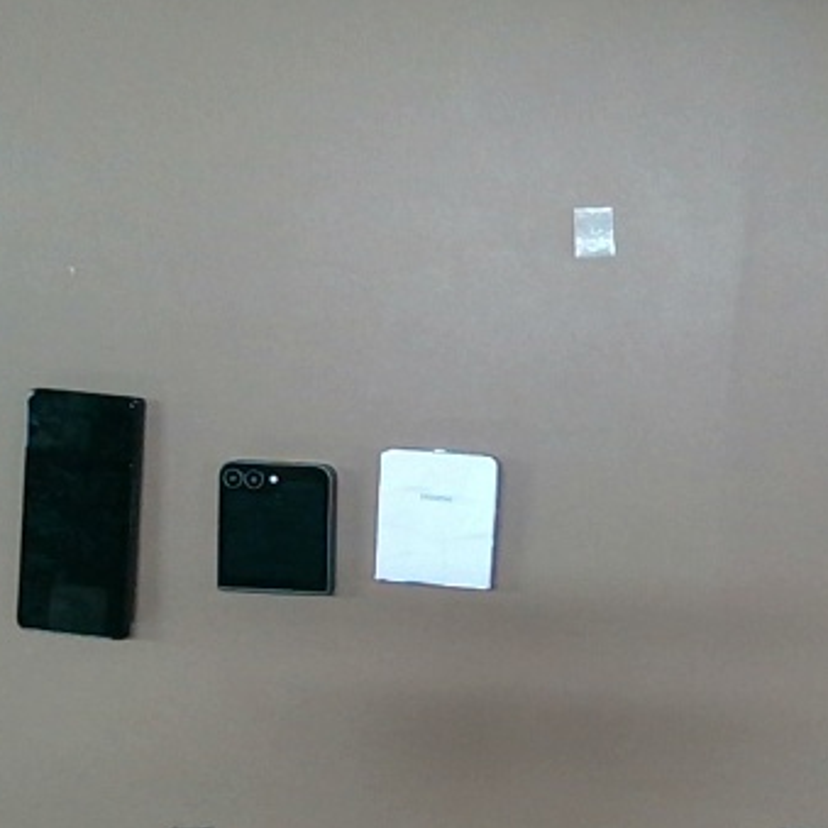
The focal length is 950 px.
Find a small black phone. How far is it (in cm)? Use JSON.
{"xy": [86, 435], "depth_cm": 59.4}
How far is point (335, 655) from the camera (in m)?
0.618
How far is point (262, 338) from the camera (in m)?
0.596
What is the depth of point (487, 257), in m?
0.586
